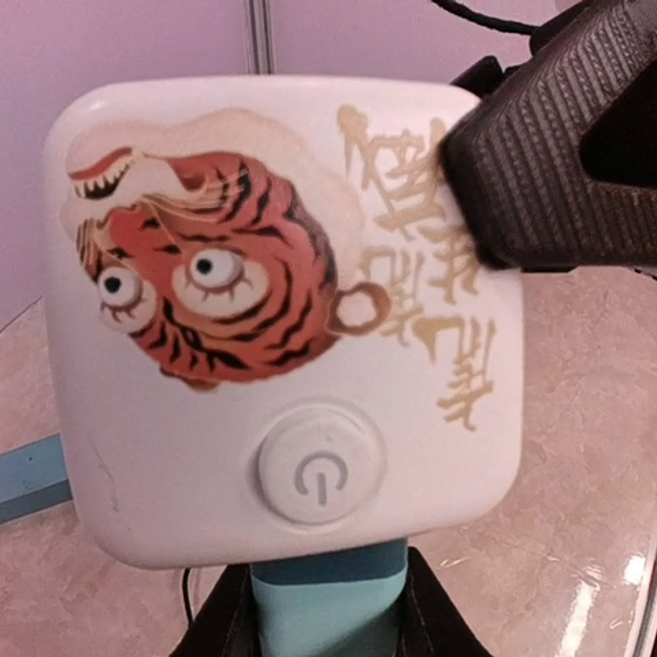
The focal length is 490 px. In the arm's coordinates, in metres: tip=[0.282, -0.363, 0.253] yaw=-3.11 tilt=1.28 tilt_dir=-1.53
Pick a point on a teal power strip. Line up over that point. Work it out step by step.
Teal power strip: at (22, 482)
Going straight down, the gripper lands at: (323, 568)
Gap right in the picture ≈ -0.247 m
Gap up in the picture ≈ 0.125 m
Picture right, in the arm's axes = (cos(yaw), sin(yaw)) = (cos(-3.11), sin(-3.11)) = (-1.000, -0.032)
Picture up, in the arm's axes = (-sin(yaw), cos(yaw)) = (0.032, -1.000)
Move = gap right × picture right + gap up × picture up = -0.247 × (-1.000, -0.032) + 0.125 × (0.032, -1.000) = (0.251, -0.117) m
Target = tip + move = (0.282, -0.363) + (0.251, -0.117) = (0.533, -0.480) m
Length of the move = √(0.251² + (-0.117)²) = 0.277 m
Lined up before moving (within 0.02 m)? 0.277 ≥ 0.02, so no
